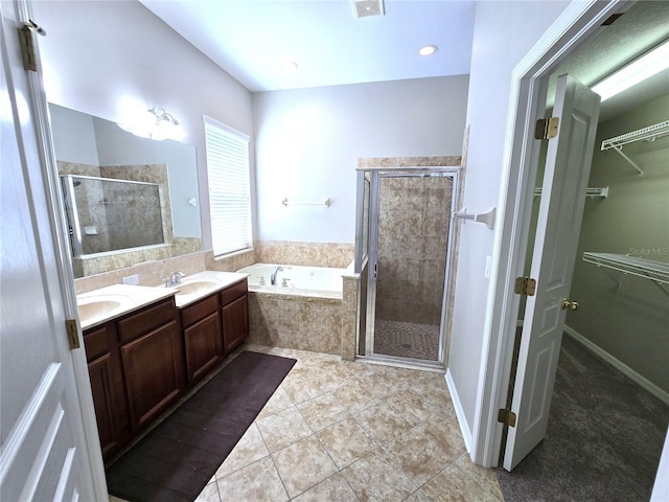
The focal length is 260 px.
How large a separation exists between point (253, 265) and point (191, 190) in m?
1.41

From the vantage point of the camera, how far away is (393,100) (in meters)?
3.21

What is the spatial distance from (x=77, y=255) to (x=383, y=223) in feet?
9.07

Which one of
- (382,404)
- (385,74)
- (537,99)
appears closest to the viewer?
(537,99)

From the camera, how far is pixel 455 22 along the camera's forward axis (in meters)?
2.16

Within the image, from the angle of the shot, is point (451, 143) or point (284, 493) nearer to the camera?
point (284, 493)

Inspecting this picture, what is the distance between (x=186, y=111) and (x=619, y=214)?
4.32 m

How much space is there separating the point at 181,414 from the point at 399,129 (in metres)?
3.63

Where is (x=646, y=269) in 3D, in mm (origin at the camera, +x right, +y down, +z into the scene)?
(2345, 137, 1931)

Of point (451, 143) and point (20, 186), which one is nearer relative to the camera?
point (20, 186)

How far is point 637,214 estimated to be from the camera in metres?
2.28

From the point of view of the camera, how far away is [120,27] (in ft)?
6.32

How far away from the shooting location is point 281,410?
77.0 inches

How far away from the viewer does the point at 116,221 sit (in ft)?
6.63

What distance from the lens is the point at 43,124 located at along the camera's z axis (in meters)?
0.75

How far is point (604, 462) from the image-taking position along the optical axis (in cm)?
155

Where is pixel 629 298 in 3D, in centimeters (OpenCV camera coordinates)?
(268, 43, 233)

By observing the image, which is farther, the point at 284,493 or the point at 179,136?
the point at 179,136

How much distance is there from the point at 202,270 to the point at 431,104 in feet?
10.9

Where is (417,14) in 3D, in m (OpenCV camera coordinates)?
(0.67, -1.91, 2.07)

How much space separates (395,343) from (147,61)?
3.57 meters

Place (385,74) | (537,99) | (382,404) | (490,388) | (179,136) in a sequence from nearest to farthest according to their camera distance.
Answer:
1. (537,99)
2. (490,388)
3. (382,404)
4. (179,136)
5. (385,74)

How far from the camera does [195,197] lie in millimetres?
2715
